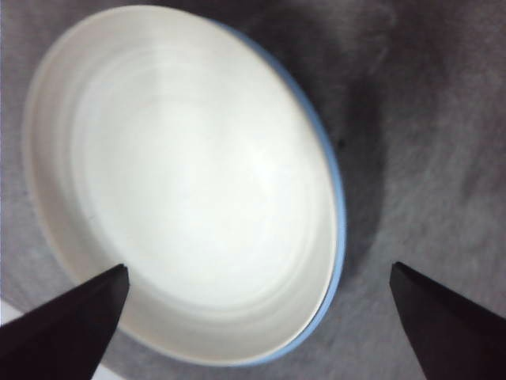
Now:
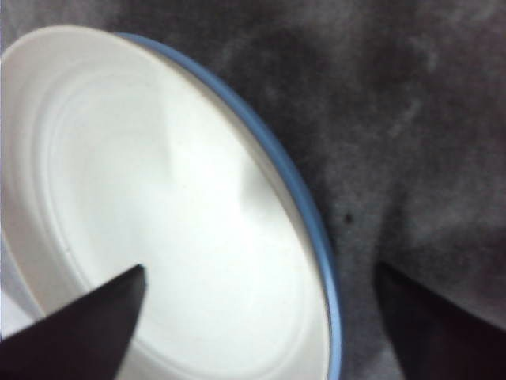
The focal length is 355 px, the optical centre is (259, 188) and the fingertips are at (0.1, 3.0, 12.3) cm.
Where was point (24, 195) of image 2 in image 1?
[55, 167]
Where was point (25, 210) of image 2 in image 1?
[55, 182]
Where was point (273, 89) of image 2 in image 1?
[282, 51]
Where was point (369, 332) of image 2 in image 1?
[360, 234]
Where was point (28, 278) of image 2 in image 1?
[59, 243]
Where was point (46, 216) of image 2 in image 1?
[74, 186]
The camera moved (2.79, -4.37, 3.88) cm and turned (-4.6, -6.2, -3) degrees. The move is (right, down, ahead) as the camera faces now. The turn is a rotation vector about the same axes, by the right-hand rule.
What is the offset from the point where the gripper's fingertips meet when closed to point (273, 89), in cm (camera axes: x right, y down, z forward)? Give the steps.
Same point in image 1: (282, 51)
Lens distortion: small
With the camera's turn undone = (282, 51) rotated by (4.6, 6.2, 3) degrees = (331, 17)
Parallax in y = 17 - 89 = -72 px
Pixels from centre = 17 - 188 = -171 px
Depth = (focal length * move down - pixels from centre * move ahead) / parallax = (355 * (-4.37) - (-171) * 3.88) / (-72) = (-1551.35 - (-663.48)) / (-72) = -887.87 / (-72) = 12.3 cm
Right of the camera = (x - centre x) * depth / focal length = (273 - 259) * 12.3 / 355 = 0.5 cm
Down from the camera = (y - centre y) * depth / focal length = (89 - 188) * 12.3 / 355 = -3.4 cm
From the fingertips = (right, down, depth) - fingertips = (0.5, -3.4, 12.3) - (0.1, 3.0, 12.3) = (0.4, -6.4, 0.0) cm
Between the fingers? no
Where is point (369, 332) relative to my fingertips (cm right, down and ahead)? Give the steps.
Same point in image 1: (360, 234)
Lens distortion: small
With the camera's turn undone = (360, 234) rotated by (4.6, 6.2, 3) degrees = (400, 213)
Parallax in y = 213 - 332 = -119 px
Pixels from centre = 213 - 188 = 25 px
Depth = (focal length * move down - pixels from centre * move ahead) / parallax = (355 * (-4.37) - 25 * 3.88) / (-119) = (-1551.35 - 97) / (-119) = -1648.35 / (-119) = 13.9 cm
Right of the camera = (x - centre x) * depth / focal length = (369 - 259) * 13.9 / 355 = 4.3 cm
Down from the camera = (y - centre y) * depth / focal length = (332 - 188) * 13.9 / 355 = 5.6 cm
From the fingertips = (right, down, depth) - fingertips = (4.3, 5.6, 13.9) - (0.1, 3.0, 12.3) = (4.2, 2.6, 1.6) cm
Between the fingers? no
